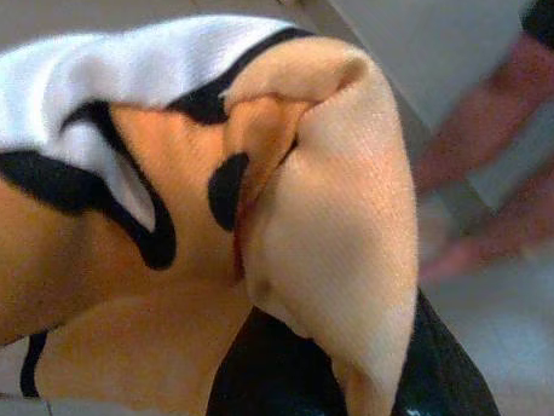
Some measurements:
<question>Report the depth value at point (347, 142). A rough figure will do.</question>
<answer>0.06 metres</answer>
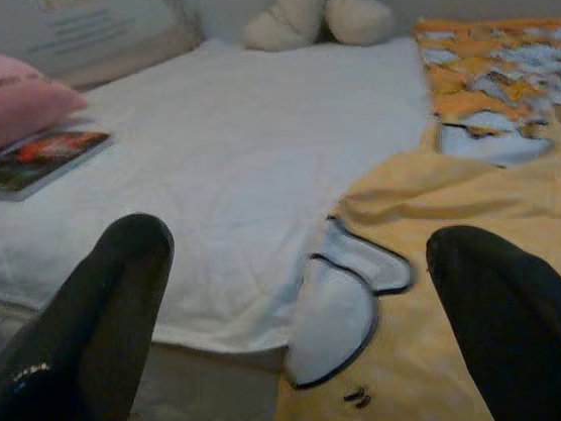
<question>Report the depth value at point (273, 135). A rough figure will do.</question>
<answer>0.67 metres</answer>
